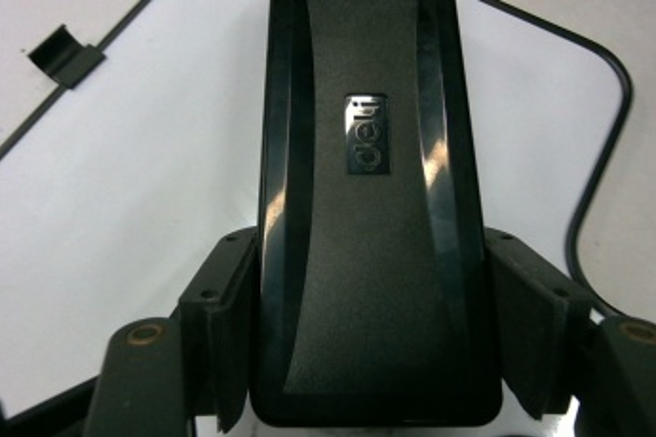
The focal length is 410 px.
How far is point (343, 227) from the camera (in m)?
0.082
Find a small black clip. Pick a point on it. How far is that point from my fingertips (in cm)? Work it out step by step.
Where the fingertips would meet: at (366, 255), depth ≈ 11.4 cm
Small black clip: at (65, 59), depth ≈ 14.1 cm
Forward = object depth − fingertip depth = 14.1 − 11.4 = 2.7 cm
Right of the fingertips ≈ -10.1 cm
Down from the fingertips ≈ -6.5 cm
Total distance = √(forward² + right² + down²) = √(2.7² + (-10.1)² + (-6.5)²) = 12.3 cm
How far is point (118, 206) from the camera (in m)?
0.123
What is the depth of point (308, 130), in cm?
8.8
